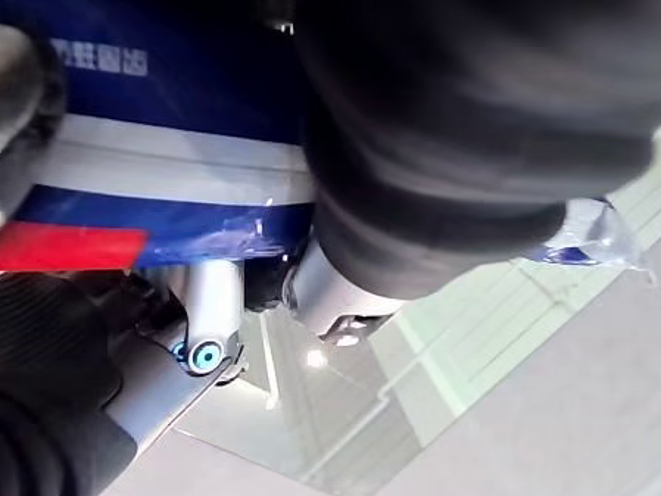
How far does the camera sit from point (36, 300)? Point (36, 300) sits about 18.5 centimeters away.
How far does the camera sit from point (128, 112)? Point (128, 112) sits about 7.9 centimeters away.
How far does the camera sit from point (270, 122)? Point (270, 122) sits about 9.1 centimeters away.
How far does the camera sit from point (368, 111)? Point (368, 111) sits about 5.8 centimeters away.
How far does the camera sit from point (420, 246)? Point (420, 246) sits about 6.9 centimeters away.
How far does the camera sit from point (102, 234)? Point (102, 234) sits about 8.4 centimeters away.
How far off is point (271, 174) from whoever took this picture? 9.6 centimeters from the camera.
Give me the direct distance from point (420, 246) to point (36, 300). The distance is about 18.2 centimeters.
